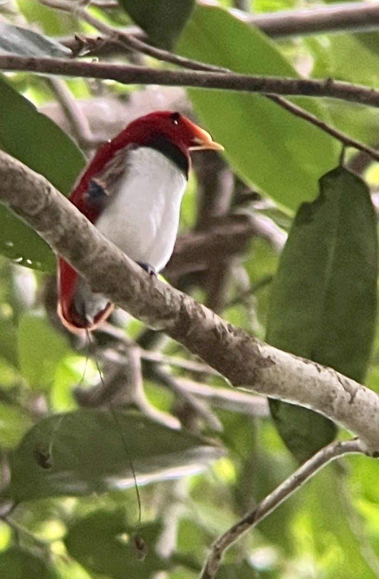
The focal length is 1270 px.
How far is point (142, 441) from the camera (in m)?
0.848
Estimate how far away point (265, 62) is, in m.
0.776
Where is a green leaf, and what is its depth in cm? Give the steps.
Pixel: (101, 453)
Edge pixels: (11, 462), (220, 448)
Apparent size = sqrt((220 - 11)^2 + (462 - 448)^2) = 209 px
Real size ≈ 13.7 cm
Distance = focal length * real size / apparent size = 1270 * 13.7 / 209 = 83.2 cm
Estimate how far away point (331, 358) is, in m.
0.739
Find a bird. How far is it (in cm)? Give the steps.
Pixel: (131, 202)
Edge pixels: (69, 329), (176, 112)
Apparent size = sqrt((176 - 69)^2 + (329 - 112)^2) = 242 px
Real size ≈ 14.1 cm
Distance = focal length * real size / apparent size = 1270 * 14.1 / 242 = 74.0 cm
